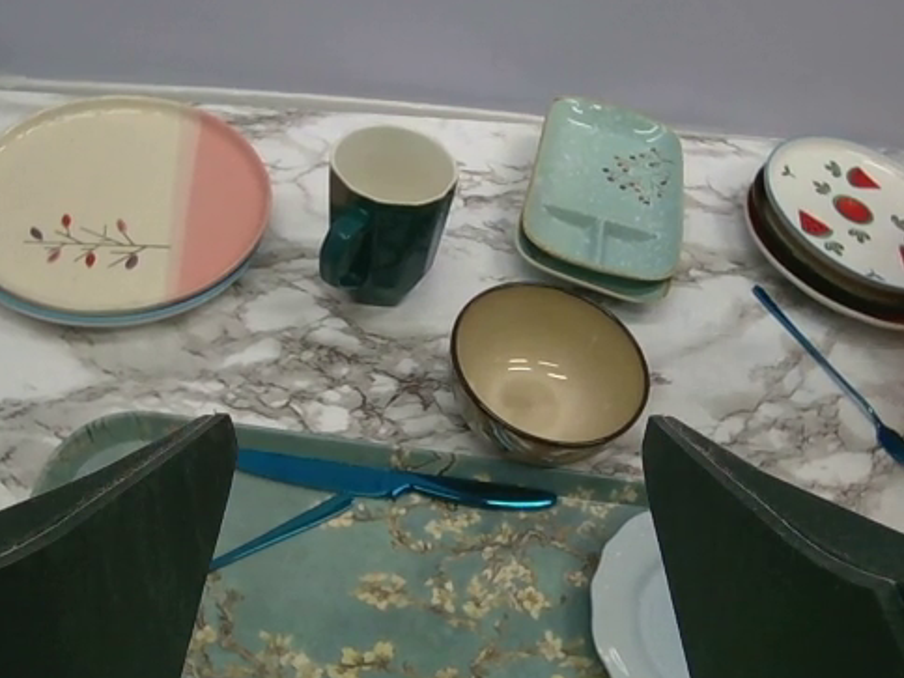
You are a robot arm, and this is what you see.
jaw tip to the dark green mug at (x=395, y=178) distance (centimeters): 35.0
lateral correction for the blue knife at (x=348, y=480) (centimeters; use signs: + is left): +6.6
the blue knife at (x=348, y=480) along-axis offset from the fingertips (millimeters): 138
